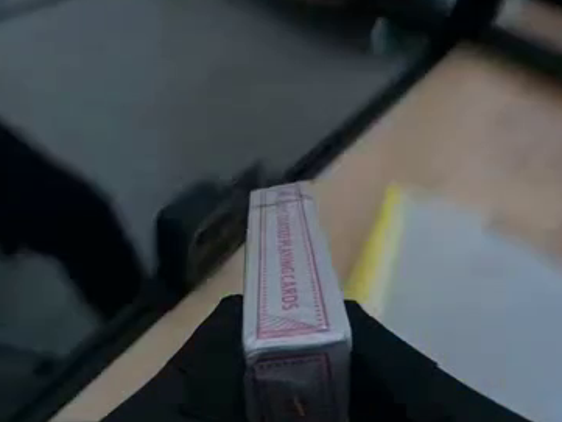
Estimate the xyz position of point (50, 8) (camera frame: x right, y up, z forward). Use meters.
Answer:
(-0.979, 0.860, 2.106)

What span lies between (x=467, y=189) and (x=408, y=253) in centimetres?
9.4

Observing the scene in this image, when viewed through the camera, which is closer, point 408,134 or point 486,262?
point 486,262

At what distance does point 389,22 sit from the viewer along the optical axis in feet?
1.983

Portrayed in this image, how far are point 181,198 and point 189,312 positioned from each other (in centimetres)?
6.6

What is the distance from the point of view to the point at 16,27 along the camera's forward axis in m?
1.968

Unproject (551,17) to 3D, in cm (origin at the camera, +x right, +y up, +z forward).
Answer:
(31.8, 22.7, 63.8)

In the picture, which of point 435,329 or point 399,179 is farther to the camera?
point 399,179

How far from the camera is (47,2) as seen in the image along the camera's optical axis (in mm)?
2130

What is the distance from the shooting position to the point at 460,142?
45.0cm

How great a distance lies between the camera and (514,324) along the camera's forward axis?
323mm

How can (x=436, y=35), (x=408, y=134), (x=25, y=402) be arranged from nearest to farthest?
1. (x=25, y=402)
2. (x=408, y=134)
3. (x=436, y=35)

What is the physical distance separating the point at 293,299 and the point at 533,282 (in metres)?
0.308

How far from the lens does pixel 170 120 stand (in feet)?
5.683

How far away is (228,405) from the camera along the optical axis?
0.207ft

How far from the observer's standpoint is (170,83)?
188.1 cm

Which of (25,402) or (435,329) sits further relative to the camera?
(435,329)

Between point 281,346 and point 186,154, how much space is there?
1585 millimetres

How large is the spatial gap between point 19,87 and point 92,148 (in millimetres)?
424

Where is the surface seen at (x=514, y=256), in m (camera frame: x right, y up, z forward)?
(0.162, -0.032, 0.366)

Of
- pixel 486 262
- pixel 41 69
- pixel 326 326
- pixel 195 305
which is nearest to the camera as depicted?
pixel 326 326

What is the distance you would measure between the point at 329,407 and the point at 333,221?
27.7 centimetres

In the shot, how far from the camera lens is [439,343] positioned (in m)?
0.304
